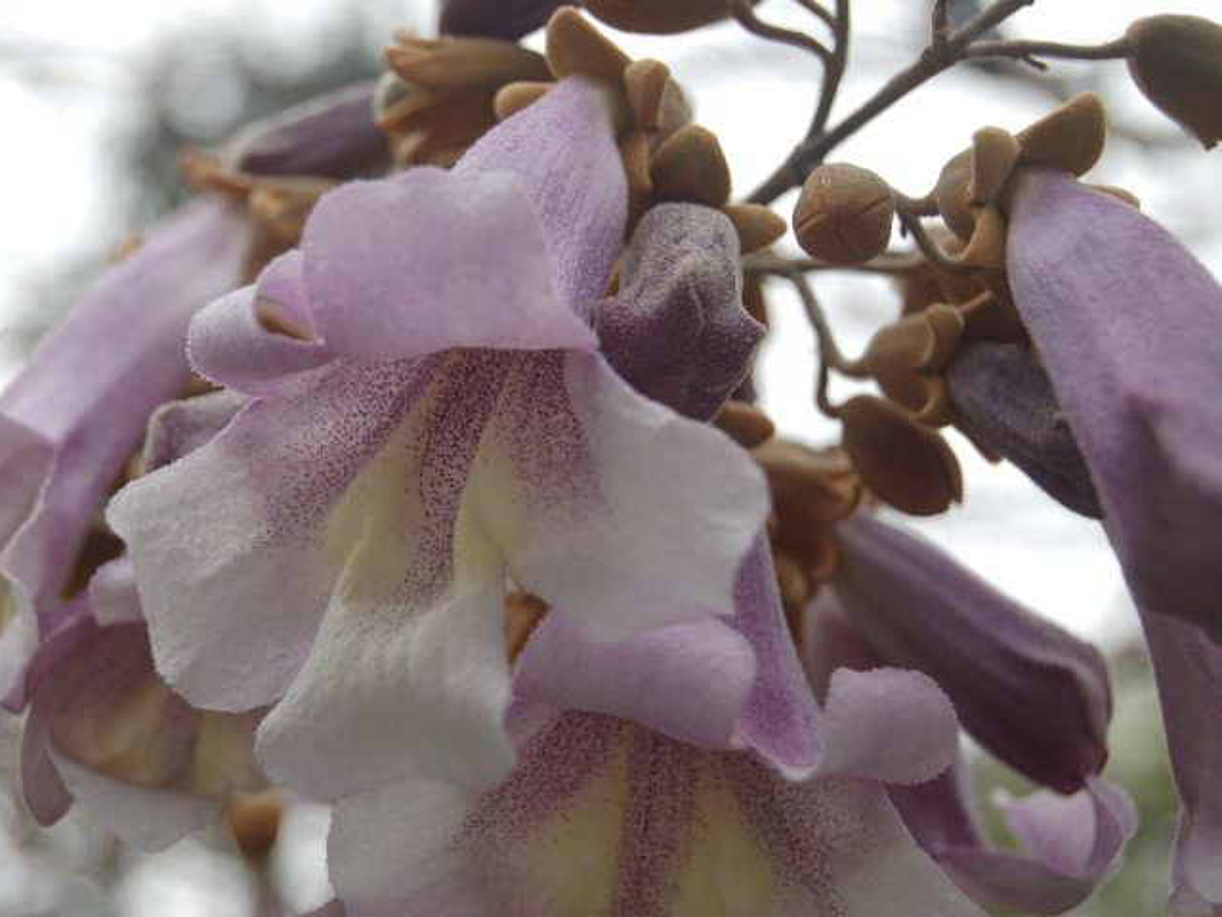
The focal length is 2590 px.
Input: How far is the dark purple flower tube at (980, 654) from me, looking through this camera in cm?
Output: about 22.1 centimeters
Input: the flower bud at (680, 312), width
(in cm)
Output: about 1.2 centimeters
Input: At what distance from the camera does the thin twig at (816, 264) appear in cm?
Output: about 22.0 centimeters
Input: what is distance of the flower bud at (680, 312) to the camera
(in cm)
Output: about 17.9 centimeters
